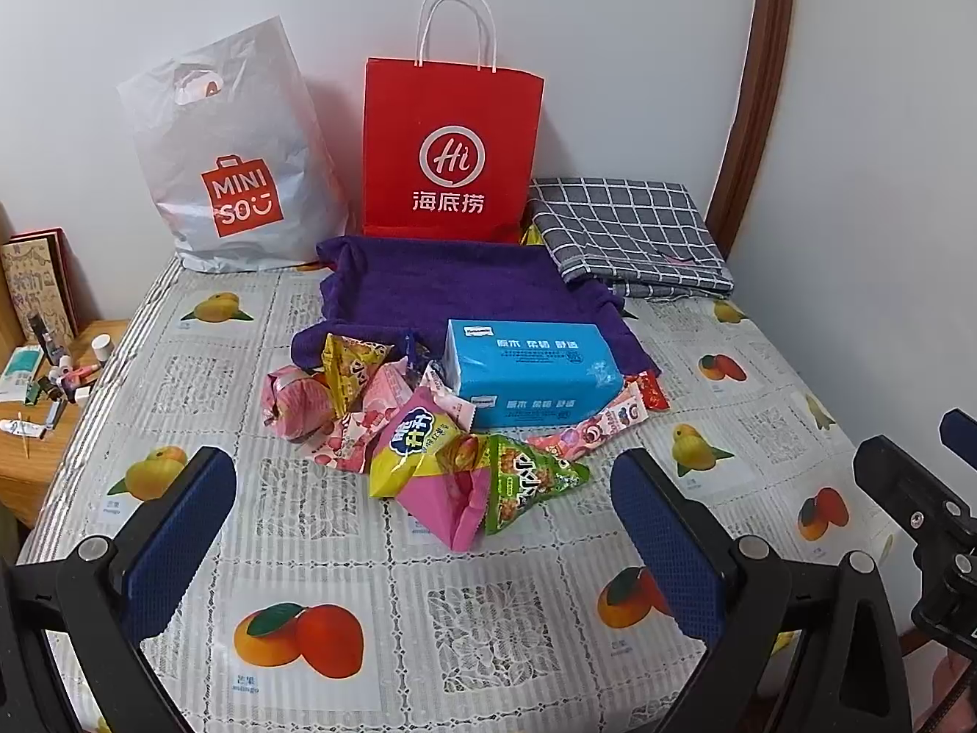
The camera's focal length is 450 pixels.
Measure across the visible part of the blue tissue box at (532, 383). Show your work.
True span ~ 9.7 cm
Edge pixels: (531, 425), (534, 323)
Span in the image = sqrt((534 - 531)**2 + (425 - 323)**2) = 102 px
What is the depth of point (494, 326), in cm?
42.2
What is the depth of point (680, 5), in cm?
52.4
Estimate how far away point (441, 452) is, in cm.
30.3
